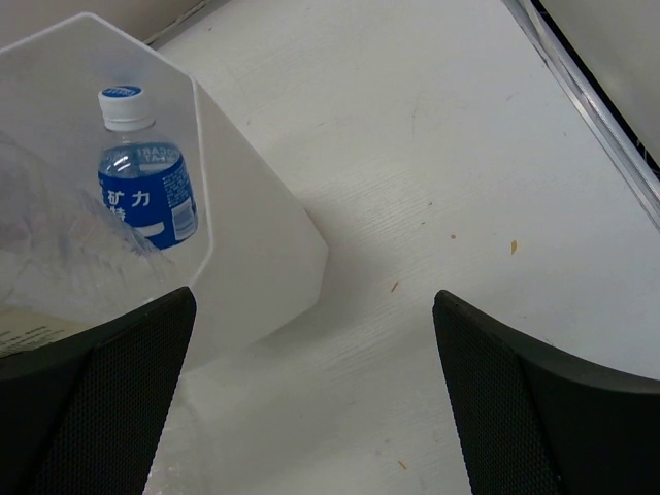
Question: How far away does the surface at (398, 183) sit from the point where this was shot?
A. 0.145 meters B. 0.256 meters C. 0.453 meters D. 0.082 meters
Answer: C.

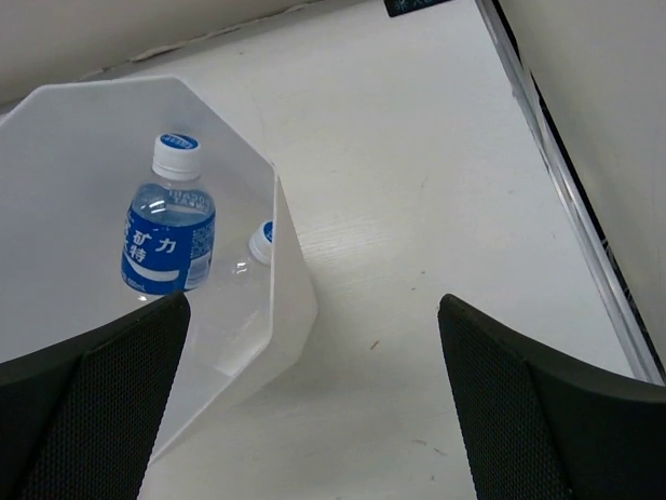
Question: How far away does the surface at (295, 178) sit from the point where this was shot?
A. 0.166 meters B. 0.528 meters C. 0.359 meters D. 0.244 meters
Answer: B.

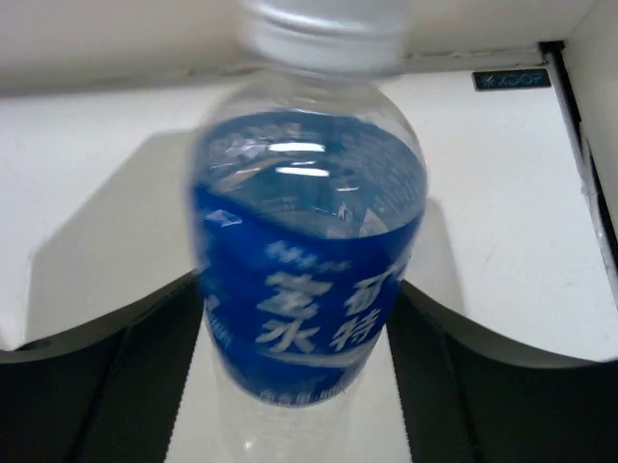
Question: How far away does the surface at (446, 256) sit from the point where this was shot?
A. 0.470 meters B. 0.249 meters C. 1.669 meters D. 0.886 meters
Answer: A.

